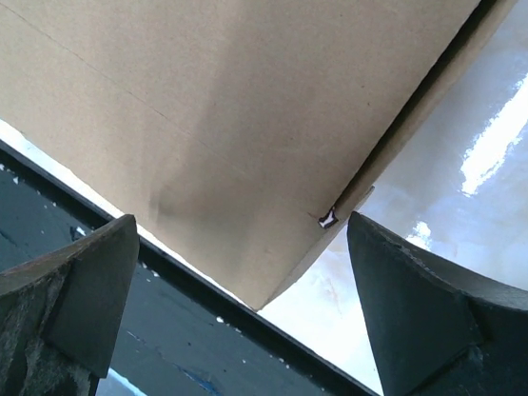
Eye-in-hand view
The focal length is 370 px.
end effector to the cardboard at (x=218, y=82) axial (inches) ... 0.8
